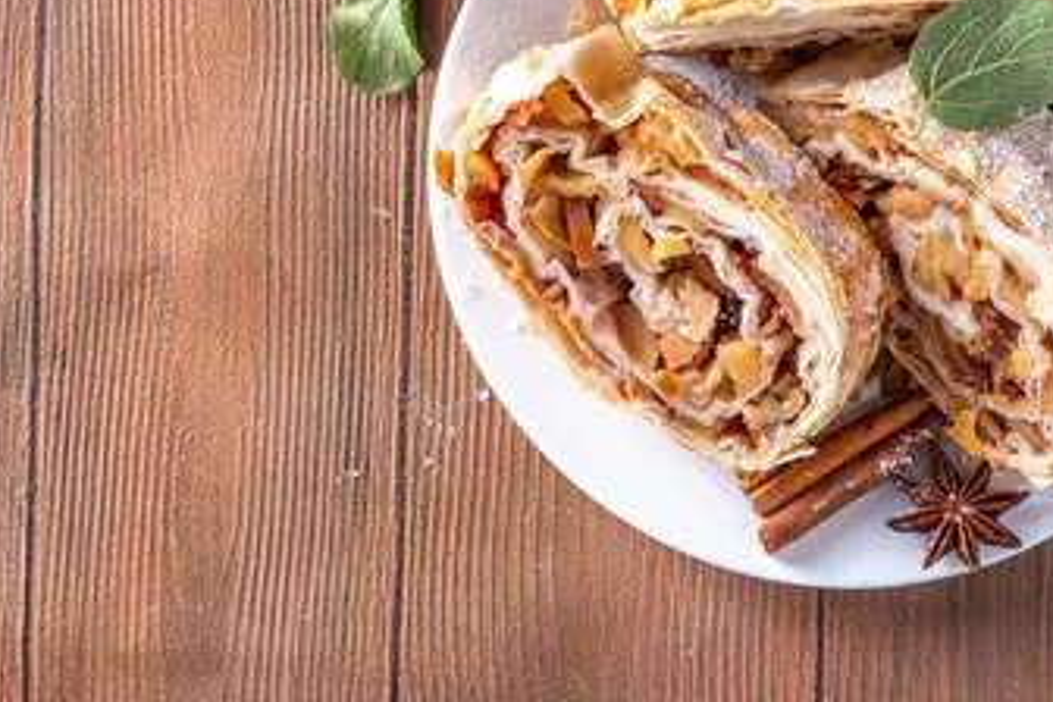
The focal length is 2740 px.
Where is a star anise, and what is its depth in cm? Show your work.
Position in the image: (957, 512)
Opposite edges: (901, 487), (1016, 537)
Span in the image = √((1016 - 901)² + (537 - 487)²) = 125 px
Real span ≈ 3.4 cm
Distance from the camera = focal length × real span / span in the image = 2740 × 3.4 / 125 = 74.5 cm
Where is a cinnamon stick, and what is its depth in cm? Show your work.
Position in the image: (838, 452)
Opposite edges: (753, 506), (926, 396)
Span in the image = √((926 - 753)² + (506 - 396)²) = 205 px
Real span ≈ 5.6 cm
Distance from the camera = focal length × real span / span in the image = 2740 × 5.6 / 205 = 74.8 cm
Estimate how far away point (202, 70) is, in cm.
78.7
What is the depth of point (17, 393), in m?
0.798
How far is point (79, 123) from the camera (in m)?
0.791
